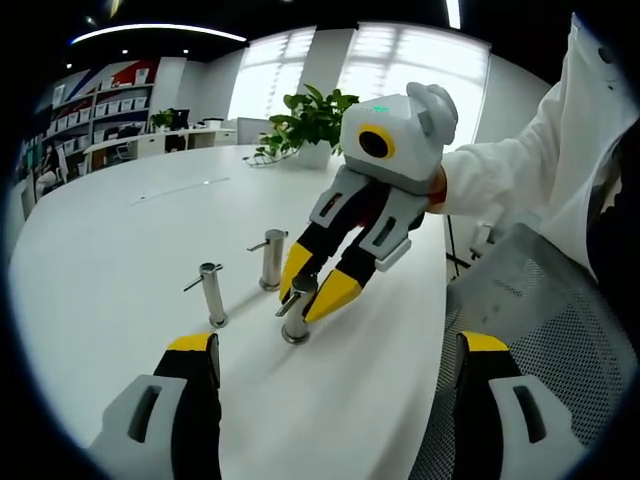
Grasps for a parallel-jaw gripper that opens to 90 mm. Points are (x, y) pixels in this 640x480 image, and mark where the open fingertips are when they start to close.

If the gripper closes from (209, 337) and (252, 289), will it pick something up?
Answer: No

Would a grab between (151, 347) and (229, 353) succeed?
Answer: No

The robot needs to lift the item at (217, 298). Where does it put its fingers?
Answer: [[185, 321], [227, 277]]

